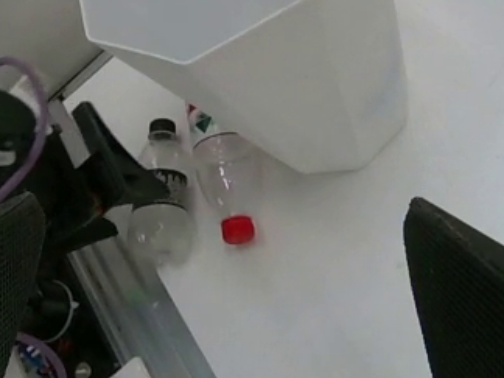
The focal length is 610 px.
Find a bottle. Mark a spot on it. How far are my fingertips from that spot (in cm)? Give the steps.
Where the fingertips would meet: at (221, 206), depth ≈ 14.9 cm
Bottle: at (159, 237), depth ≈ 65.0 cm
Forward = object depth - fingertip depth = 65.0 - 14.9 = 50.1 cm
Right of the fingertips ≈ -8.8 cm
Down from the fingertips ≈ 8.9 cm
Total distance = sqrt(forward^2 + right^2 + down^2) = sqrt(50.1^2 + (-8.8)^2 + 8.9^2) = 51.6 cm
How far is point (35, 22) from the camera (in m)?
0.80
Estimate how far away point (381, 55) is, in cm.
46.4
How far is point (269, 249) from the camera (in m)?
0.61
